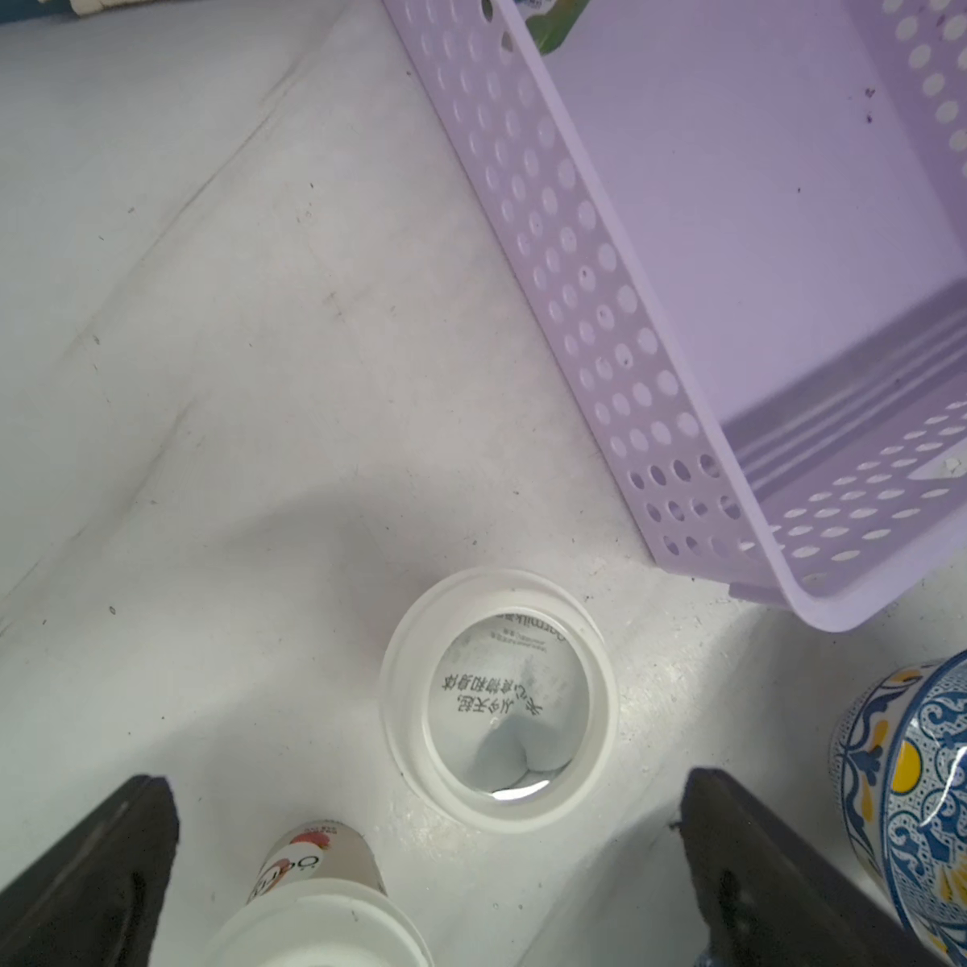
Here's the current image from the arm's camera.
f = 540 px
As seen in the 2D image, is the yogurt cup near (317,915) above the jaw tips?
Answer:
No.
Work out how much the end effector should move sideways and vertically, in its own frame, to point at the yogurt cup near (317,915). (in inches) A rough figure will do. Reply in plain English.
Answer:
The alignment correction needed for the yogurt cup near (317,915) in the end effector's frame is 1 inch left and 3 inches down.
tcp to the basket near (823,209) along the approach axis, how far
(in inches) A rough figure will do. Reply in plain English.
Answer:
To be level with the basket near (823,209), the gripper must still advance 10 inches.
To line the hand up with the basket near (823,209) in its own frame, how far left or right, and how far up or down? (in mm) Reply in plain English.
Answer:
Aligning the claw with the basket near (823,209) in gripper coordinates takes 211 millimetres right and 81 millimetres up.
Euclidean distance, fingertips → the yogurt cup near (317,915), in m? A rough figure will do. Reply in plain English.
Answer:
The distance separating the yogurt cup near (317,915) from the fingertips is 0.08 metres.
